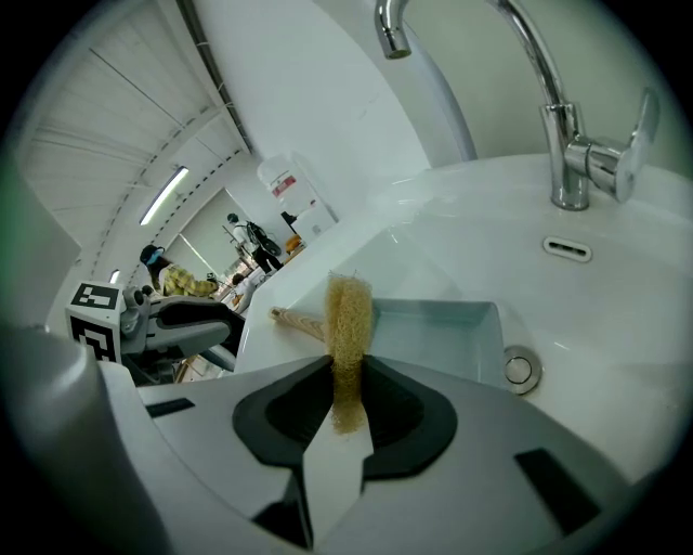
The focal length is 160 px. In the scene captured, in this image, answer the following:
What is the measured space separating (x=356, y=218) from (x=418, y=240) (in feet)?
0.79

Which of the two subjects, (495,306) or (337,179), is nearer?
(495,306)

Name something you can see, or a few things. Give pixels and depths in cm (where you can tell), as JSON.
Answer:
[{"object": "drain", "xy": [523, 371]}, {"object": "pan", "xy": [448, 332], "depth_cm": 22.6}]

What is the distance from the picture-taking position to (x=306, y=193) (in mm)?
1124

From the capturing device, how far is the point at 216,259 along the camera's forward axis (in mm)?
3428

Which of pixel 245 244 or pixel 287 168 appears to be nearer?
pixel 287 168

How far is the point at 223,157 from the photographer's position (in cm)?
252.8

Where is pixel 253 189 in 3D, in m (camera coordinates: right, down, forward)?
(-2.106, -1.993, 3.091)

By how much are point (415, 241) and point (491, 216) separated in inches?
6.15

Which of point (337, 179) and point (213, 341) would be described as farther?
point (337, 179)

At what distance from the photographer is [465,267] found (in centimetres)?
23.1

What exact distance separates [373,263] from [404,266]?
71 millimetres

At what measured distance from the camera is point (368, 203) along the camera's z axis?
20.96 inches

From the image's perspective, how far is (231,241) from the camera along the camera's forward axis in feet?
11.13

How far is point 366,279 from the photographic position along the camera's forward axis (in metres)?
0.34

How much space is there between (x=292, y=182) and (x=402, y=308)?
3.852ft

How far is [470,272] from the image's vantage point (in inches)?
8.89

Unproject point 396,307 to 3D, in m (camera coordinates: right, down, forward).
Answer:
(0.086, 0.051, 0.281)
